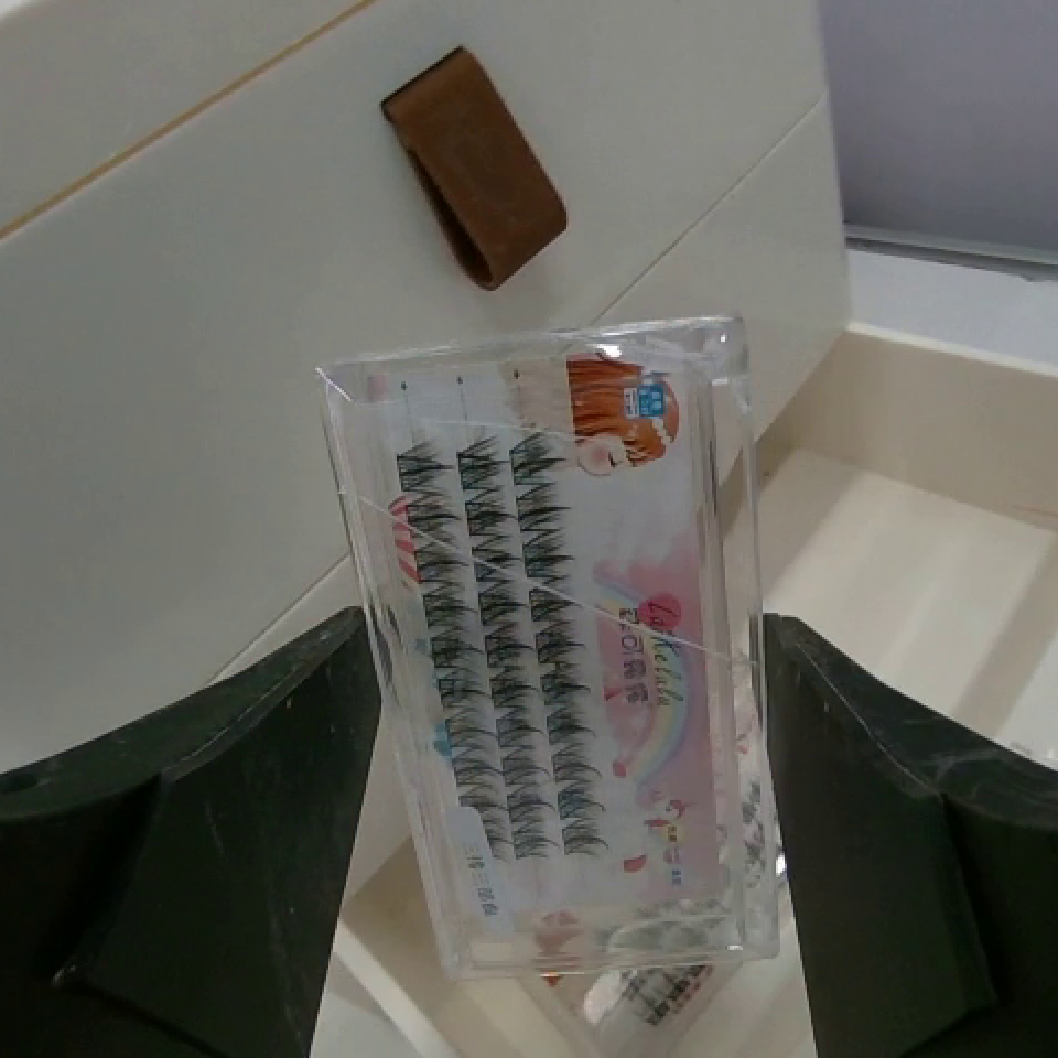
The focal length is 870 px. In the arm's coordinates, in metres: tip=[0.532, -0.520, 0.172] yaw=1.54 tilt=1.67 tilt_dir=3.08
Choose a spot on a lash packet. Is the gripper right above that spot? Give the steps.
Lash packet: pixel (547, 490)
Where the gripper would land: (571, 634)
Offset right in the picture: about 0.009 m (measured in the arm's xy plane; from this camera angle, the point appears left of the landing spot)
Offset up in the picture: about -0.003 m
Picture right, in the arm's axes = (cos(yaw), sin(yaw)) = (cos(1.54), sin(1.54)) = (0.031, 1.000)
Picture up, in the arm's axes = (-sin(yaw), cos(yaw)) = (-1.000, 0.031)
Move = offset right * picture right + offset up * picture up = 0.009 * (0.031, 1.000) + (-0.003) * (-1.000, 0.031) = (0.003, 0.009) m
New position = tip + move = (0.532, -0.520) + (0.003, 0.009) = (0.535, -0.511) m
Distance to move = sqrt(0.003^2 + 0.009^2) = 0.009 m
Lined up (within 0.02 m)? 0.009 < 0.02, so yes
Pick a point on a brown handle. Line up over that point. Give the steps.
Brown handle: pixel (494, 199)
Where the gripper would land: (571, 634)
Offset right in the picture: about 0.001 m
Offset up in the picture: about 0.060 m
Picture right, in the arm's axes = (cos(yaw), sin(yaw)) = (cos(1.54), sin(1.54)) = (0.031, 1.000)
Picture up, in the arm's axes = (-sin(yaw), cos(yaw)) = (-1.000, 0.031)
Move = offset right * picture right + offset up * picture up = 0.001 * (0.031, 1.000) + 0.060 * (-1.000, 0.031) = (-0.060, 0.003) m
New position = tip + move = (0.532, -0.520) + (-0.060, 0.003) = (0.472, -0.517) m
Distance to move = sqrt((-0.060)^2 + 0.003^2) = 0.060 m
Lined up before moving (within 0.02 m)? 0.060 >= 0.02, so no
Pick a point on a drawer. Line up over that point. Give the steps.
Drawer: pixel (126, 490)
Where the gripper would land: (571, 634)
Offset right in the picture: about -0.057 m
Offset up in the picture: about 0.005 m
Picture right, in the arm's axes = (cos(yaw), sin(yaw)) = (cos(1.54), sin(1.54)) = (0.031, 1.000)
Picture up, in the arm's axes = (-sin(yaw), cos(yaw)) = (-1.000, 0.031)
Move = offset right * picture right + offset up * picture up = -0.057 * (0.031, 1.000) + 0.005 * (-1.000, 0.031) = (-0.007, -0.057) m
New position = tip + move = (0.532, -0.520) + (-0.007, -0.057) = (0.525, -0.577) m
Distance to move = sqrt((-0.007)^2 + (-0.057)^2) = 0.057 m
Lined up before moving (within 0.02 m)? 0.057 >= 0.02, so no
